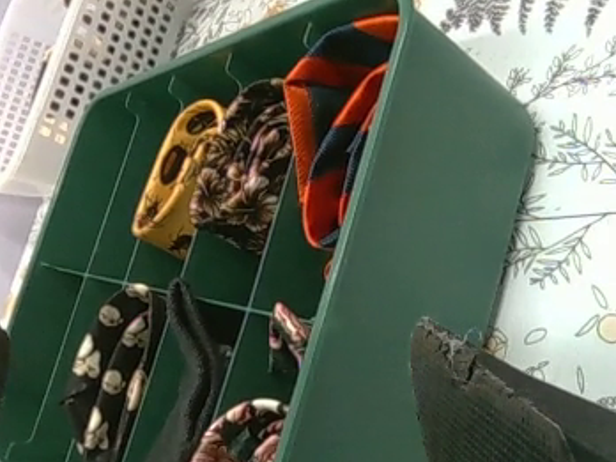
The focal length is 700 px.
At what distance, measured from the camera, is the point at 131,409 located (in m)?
0.32

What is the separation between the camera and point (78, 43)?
514 millimetres

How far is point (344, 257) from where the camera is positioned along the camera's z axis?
0.20 m

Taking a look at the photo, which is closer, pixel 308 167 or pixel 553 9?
pixel 308 167

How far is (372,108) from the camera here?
27.1cm

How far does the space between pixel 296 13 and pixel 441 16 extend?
0.320 ft

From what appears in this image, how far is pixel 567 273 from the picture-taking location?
24.5 cm

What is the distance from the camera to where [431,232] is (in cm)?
22.9

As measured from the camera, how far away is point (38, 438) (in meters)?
0.38

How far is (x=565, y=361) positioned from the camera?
235 millimetres

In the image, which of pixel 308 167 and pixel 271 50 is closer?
pixel 308 167

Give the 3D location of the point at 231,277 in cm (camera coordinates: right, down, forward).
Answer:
(-3.6, 2.1, 31.8)

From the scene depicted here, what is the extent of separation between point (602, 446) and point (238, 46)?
0.26 m

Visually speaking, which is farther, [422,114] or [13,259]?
[13,259]

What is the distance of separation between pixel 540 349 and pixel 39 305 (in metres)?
0.32

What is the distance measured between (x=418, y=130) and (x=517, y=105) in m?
0.06

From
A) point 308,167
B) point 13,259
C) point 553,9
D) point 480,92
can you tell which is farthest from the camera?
point 13,259

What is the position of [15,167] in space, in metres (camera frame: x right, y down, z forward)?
(-0.214, -0.047, 0.486)

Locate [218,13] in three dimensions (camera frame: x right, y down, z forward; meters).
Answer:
(-0.072, -0.175, 0.557)

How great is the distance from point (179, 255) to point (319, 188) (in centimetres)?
10.9

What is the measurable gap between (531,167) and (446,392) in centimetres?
16.0

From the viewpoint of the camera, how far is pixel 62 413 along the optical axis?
15.34 inches

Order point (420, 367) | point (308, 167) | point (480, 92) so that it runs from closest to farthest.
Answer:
1. point (420, 367)
2. point (480, 92)
3. point (308, 167)
